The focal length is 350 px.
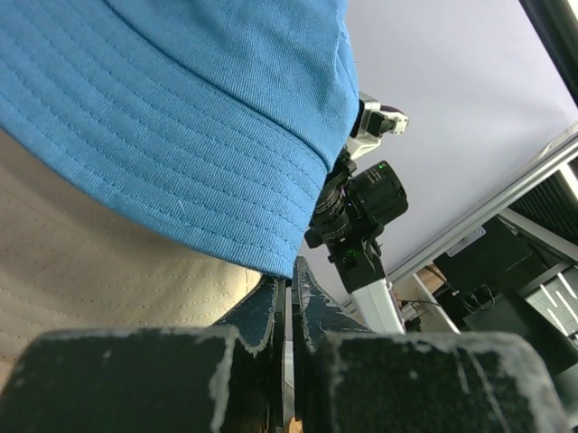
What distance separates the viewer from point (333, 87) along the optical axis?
13.1cm

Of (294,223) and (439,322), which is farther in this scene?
(439,322)

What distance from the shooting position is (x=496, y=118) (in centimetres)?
76.9

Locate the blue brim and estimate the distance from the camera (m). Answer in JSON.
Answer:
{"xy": [181, 161], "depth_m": 0.105}

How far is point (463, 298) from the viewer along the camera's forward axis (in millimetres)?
933

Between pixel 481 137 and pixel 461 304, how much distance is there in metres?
0.45

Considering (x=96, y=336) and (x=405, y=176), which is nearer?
(x=96, y=336)

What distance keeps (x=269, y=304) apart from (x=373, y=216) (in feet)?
1.19

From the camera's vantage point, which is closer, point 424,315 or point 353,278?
point 353,278

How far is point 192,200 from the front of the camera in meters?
0.11

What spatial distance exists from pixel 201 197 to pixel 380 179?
34.5 centimetres

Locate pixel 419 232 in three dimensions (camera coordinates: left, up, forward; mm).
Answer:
(-301, -40, 849)

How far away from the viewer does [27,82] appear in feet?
0.35

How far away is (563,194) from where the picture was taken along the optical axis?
3.60 metres

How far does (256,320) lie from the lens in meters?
0.08

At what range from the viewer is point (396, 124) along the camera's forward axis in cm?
37.6

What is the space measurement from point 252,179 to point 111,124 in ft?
0.14

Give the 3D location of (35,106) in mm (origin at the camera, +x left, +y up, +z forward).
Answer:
(76, 32, 102)
